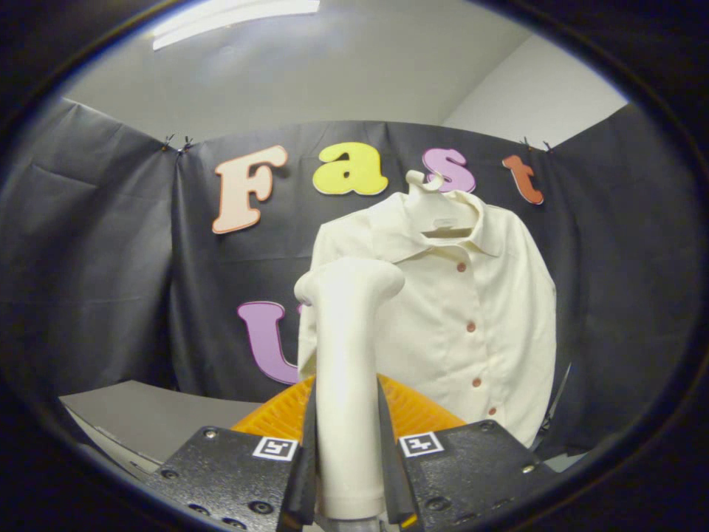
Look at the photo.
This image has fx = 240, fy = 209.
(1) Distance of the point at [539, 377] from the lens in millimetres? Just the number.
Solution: 274
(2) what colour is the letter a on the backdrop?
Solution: the letter a is yellow.
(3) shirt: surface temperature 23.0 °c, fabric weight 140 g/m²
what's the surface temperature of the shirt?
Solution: the shirt's surface temperature is 23.0 °c.
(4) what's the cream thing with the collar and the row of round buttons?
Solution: a button-up shirt
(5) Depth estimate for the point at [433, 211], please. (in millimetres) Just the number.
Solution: 374
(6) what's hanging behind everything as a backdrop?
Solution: black fabric or sheeting
